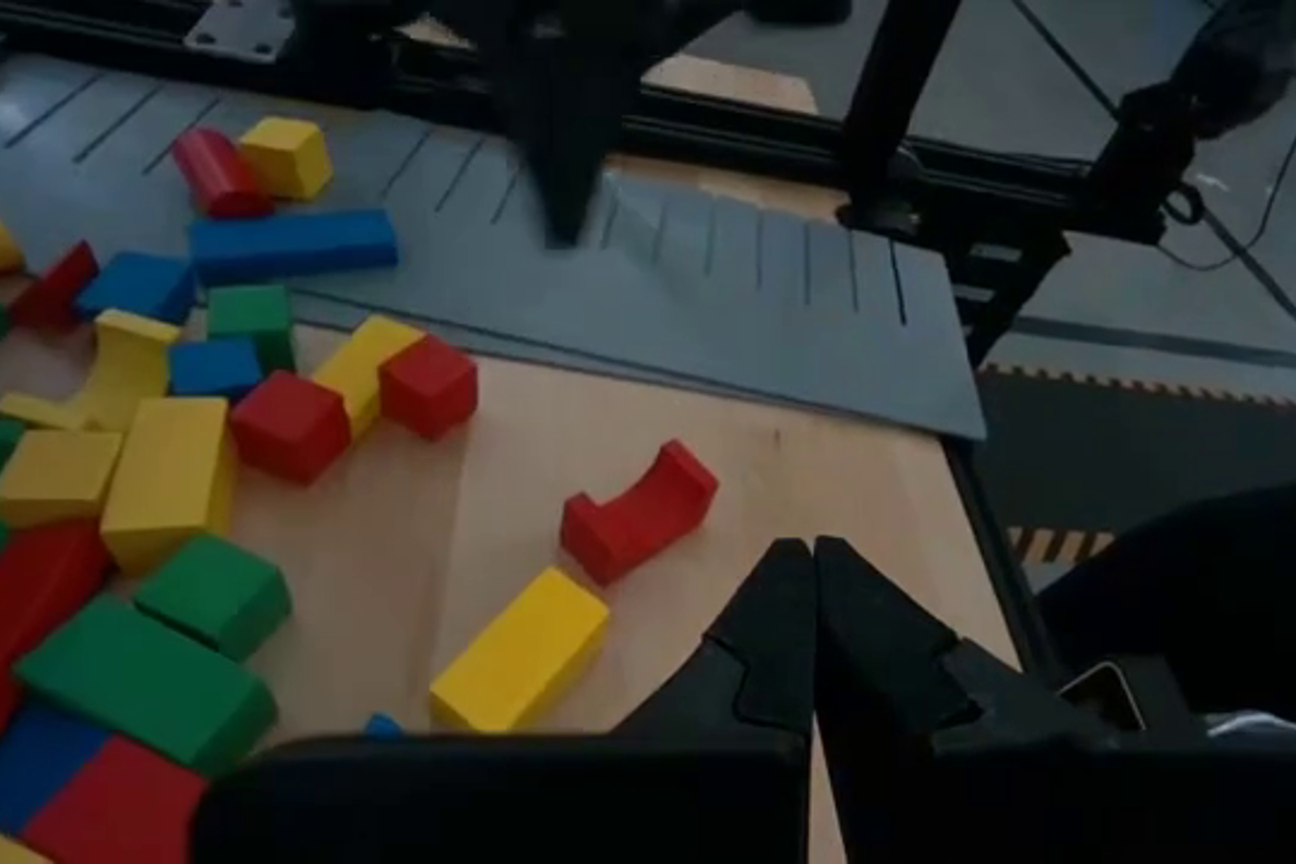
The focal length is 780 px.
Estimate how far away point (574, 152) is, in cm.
25.7
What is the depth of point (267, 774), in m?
0.034
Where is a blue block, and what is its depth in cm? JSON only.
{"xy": [301, 243], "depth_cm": 38.6}
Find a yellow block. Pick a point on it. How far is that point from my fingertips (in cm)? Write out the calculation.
Where the fingertips would meet: pixel (814, 575), depth ≈ 11.0 cm
Yellow block: pixel (522, 663), depth ≈ 26.6 cm
Ahead = object depth − fingertip depth = 26.6 − 11.0 = 15.6 cm
Right of the fingertips ≈ -8.6 cm
Down from the fingertips ≈ 5.8 cm
Distance = √(ahead² + right² + down²) = √(15.6² + (-8.6)² + 5.8²) = 18.7 cm
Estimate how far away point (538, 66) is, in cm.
24.3
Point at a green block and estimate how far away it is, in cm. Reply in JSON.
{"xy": [121, 670], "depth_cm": 23.2}
